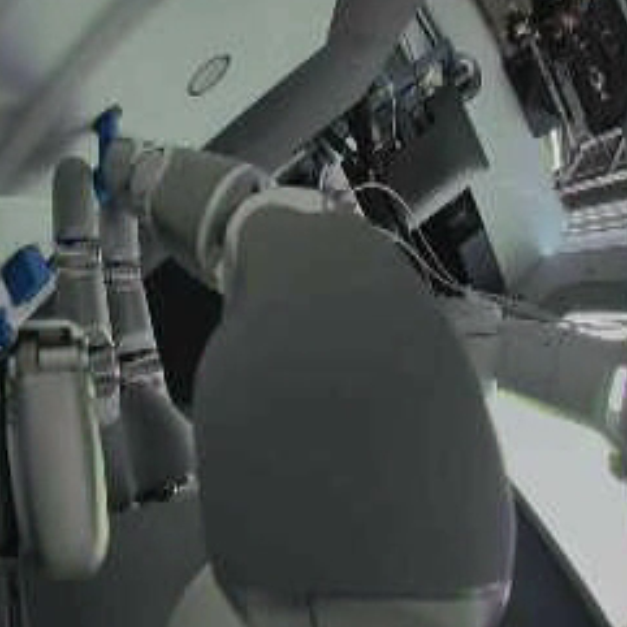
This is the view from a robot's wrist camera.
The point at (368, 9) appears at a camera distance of 0.23 metres.
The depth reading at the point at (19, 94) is 0.06 metres.
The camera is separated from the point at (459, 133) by 1.46 metres.
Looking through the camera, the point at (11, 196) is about 0.09 metres away.
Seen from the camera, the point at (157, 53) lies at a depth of 0.09 metres.
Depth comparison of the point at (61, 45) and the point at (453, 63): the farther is the point at (453, 63).
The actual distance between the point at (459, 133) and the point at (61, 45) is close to 1.68 metres.
